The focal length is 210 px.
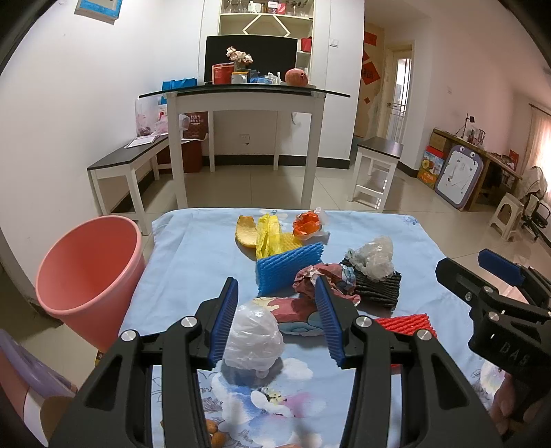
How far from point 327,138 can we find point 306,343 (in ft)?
6.98

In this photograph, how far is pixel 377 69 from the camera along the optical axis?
2.44m

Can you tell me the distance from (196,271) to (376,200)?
5.372 feet

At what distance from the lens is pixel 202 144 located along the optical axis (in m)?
1.78

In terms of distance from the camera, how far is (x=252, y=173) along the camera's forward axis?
6.032ft

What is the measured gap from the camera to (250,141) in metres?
1.91

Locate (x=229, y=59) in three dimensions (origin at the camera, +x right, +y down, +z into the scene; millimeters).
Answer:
(-358, -1281, 1212)

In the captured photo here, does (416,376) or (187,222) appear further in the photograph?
(187,222)

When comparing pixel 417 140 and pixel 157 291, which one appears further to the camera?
pixel 417 140

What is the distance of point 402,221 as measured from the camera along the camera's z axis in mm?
399

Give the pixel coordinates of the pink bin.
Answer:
(85, 272)

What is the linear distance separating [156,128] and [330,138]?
1.64 metres

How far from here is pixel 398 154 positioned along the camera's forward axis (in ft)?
4.17

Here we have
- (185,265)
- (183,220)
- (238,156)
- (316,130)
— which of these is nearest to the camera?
(185,265)

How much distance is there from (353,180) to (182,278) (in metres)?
1.44

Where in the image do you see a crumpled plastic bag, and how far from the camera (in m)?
(252, 339), 0.155 m

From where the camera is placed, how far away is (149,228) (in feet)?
3.64

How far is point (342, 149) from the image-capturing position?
208.6cm

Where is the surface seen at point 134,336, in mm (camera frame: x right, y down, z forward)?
(-56, 42, 61)
